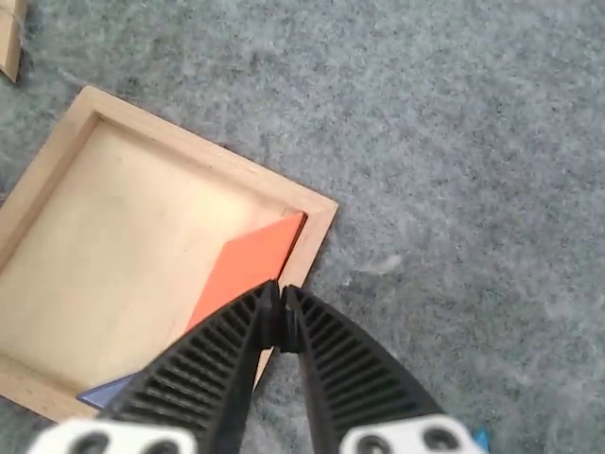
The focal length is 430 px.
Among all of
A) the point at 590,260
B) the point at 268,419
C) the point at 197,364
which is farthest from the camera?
the point at 590,260

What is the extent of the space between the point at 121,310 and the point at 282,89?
4.78 inches

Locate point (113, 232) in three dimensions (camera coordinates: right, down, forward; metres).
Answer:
(-0.083, 0.002, 0.180)

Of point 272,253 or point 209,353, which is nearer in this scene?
point 209,353

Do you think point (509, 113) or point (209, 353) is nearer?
point (209, 353)

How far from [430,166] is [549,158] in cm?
6.0

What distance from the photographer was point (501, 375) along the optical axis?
180 mm

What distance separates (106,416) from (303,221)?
116 mm

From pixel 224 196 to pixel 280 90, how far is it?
0.06m

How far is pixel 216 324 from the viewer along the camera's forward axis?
0.358 feet

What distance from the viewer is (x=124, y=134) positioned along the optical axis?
0.19 metres

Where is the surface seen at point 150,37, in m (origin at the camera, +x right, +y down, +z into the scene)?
(-0.076, -0.090, 0.204)

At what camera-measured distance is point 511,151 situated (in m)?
0.21

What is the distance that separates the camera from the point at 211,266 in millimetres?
181

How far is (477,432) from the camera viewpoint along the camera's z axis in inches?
6.86

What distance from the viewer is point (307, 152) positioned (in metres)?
0.20

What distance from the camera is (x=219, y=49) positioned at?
0.673 feet

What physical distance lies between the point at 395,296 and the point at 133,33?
17.3 cm

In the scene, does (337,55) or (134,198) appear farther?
(337,55)

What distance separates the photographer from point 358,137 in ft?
0.66

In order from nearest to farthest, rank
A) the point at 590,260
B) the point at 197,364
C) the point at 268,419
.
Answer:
the point at 197,364, the point at 268,419, the point at 590,260

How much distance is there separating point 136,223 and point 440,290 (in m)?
0.13

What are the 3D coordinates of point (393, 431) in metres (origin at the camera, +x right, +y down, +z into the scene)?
(0.014, 0.035, 0.074)
